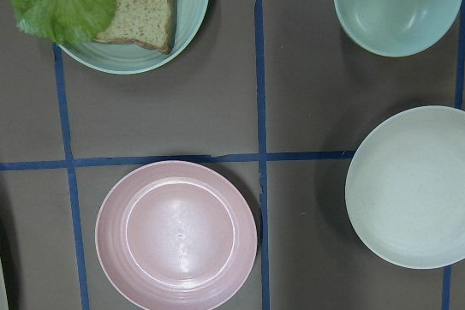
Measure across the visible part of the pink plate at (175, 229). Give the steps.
Physical span ~ 20.5 cm
Edges: (95, 238), (256, 238)
Apparent span = 256 - 95 = 161 px
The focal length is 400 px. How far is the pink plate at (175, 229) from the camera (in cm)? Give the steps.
Depth = focal length * physical span / apparent span = 400 * 20.5 / 161 = 50.9 cm
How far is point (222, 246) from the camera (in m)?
0.517
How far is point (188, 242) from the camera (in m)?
0.516
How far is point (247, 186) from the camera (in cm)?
50.5
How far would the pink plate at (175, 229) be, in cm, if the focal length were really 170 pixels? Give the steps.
Depth = focal length * physical span / apparent span = 170 * 20.5 / 161 = 21.6 cm
